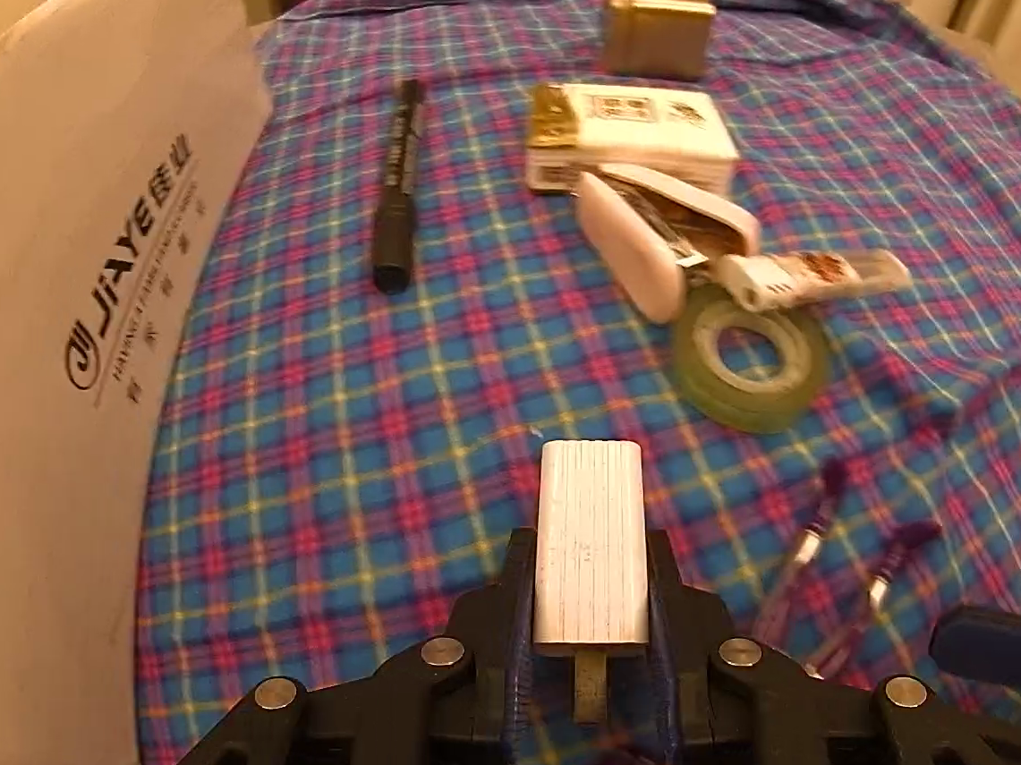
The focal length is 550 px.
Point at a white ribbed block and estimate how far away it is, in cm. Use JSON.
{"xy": [591, 547], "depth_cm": 10.2}
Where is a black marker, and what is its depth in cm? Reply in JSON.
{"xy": [398, 187], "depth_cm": 17.9}
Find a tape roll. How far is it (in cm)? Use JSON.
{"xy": [752, 357], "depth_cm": 16.1}
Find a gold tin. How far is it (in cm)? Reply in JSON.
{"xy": [654, 30], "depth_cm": 22.7}
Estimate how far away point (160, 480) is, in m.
0.131
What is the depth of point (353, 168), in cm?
20.4
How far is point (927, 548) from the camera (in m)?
0.130
